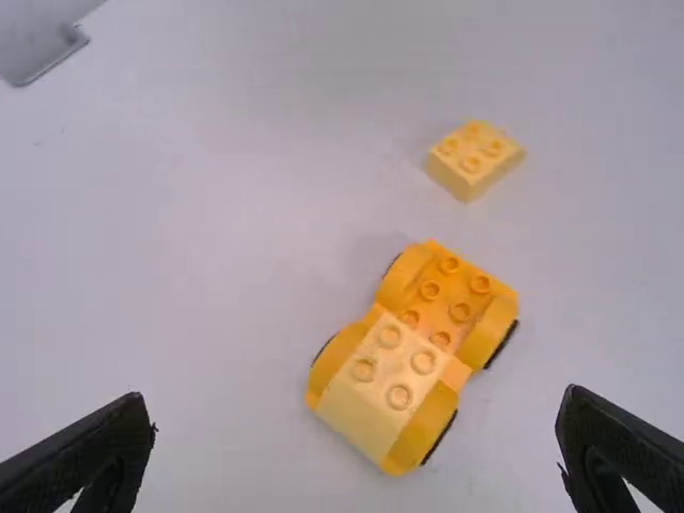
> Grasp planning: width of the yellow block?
1.7 inches.
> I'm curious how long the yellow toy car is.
3.7 inches.
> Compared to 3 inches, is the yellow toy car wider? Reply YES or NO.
NO.
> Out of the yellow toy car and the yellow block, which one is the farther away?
The yellow block.
